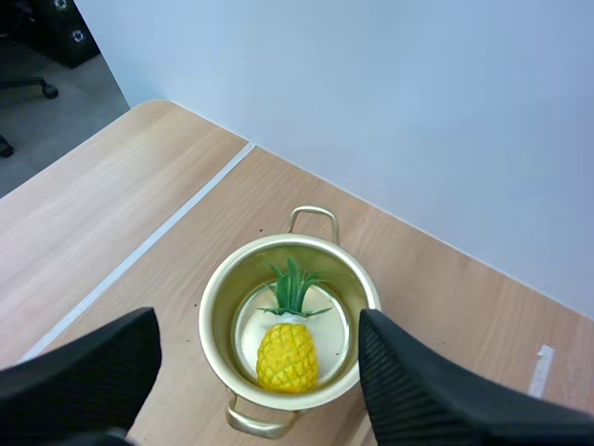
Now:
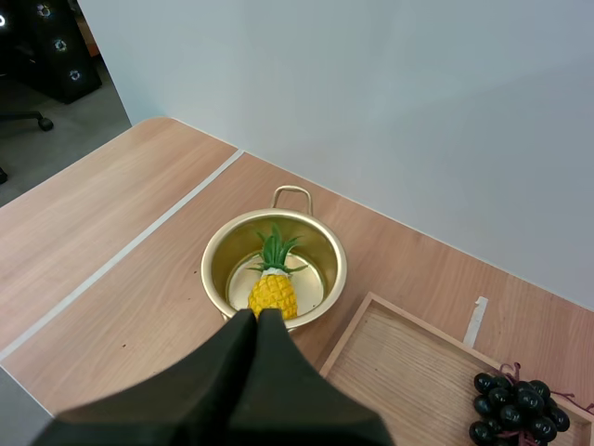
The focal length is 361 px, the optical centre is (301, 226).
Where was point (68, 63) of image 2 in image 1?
[69, 23]
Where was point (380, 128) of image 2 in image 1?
[431, 134]
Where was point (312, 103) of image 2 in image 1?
[340, 96]
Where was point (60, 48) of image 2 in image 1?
[60, 6]
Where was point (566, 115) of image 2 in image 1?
out of view
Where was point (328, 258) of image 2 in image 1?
[357, 300]
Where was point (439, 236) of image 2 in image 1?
[492, 262]
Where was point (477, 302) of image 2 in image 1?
[540, 353]
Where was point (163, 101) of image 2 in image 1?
[161, 82]
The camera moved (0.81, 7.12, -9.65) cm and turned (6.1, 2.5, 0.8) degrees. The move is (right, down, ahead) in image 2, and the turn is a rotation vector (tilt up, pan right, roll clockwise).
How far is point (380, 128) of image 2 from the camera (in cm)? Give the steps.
In image 1: (431, 134)
Lens distortion: small
Corrected for the turn = (431, 134) rotated by (-6.1, -2.5, -0.8) degrees = (410, 173)
Disparity in y = 173 - 128 = 45 px
Pixels from centre = 173 - 226 = -53 px
Depth = (focal length × move down - pixels from centre × move ahead) / disparity = (361 × 7.12 - (-53) × (-9.65)) / 45 = (2570.32 - 511.45) / 45 = 2058.87 / 45 = 45.8 cm
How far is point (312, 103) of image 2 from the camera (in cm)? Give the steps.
In image 1: (340, 96)
Lens distortion: small
Corrected for the turn = (340, 96) rotated by (-6.1, -2.5, -0.8) degrees = (322, 138)
Disparity in y = 138 - 103 = 35 px
Pixels from centre = 138 - 226 = -88 px
Depth = (focal length × move down - pixels from centre × move ahead) / disparity = (361 × 7.12 - (-88) × (-9.65)) / 35 = (2570.32 - 849.2) / 35 = 1721.12 / 35 = 49.2 cm
